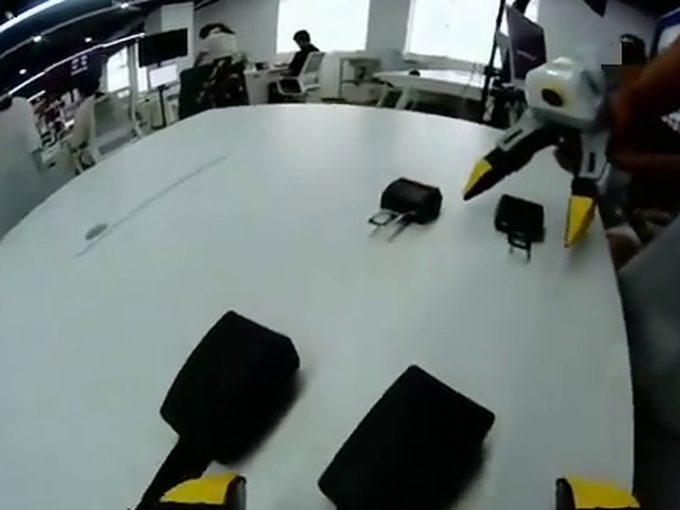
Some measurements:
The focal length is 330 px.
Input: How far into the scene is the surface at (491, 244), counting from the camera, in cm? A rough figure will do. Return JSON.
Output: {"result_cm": 27}
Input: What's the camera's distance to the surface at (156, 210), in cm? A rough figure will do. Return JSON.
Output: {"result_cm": 37}
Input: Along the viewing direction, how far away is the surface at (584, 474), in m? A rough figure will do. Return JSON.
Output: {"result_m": 0.11}
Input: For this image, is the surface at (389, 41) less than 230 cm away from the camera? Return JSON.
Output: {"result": false}
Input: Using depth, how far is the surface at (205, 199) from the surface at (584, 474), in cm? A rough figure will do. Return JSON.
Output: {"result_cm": 43}
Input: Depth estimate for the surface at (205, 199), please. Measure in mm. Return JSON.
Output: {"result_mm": 374}
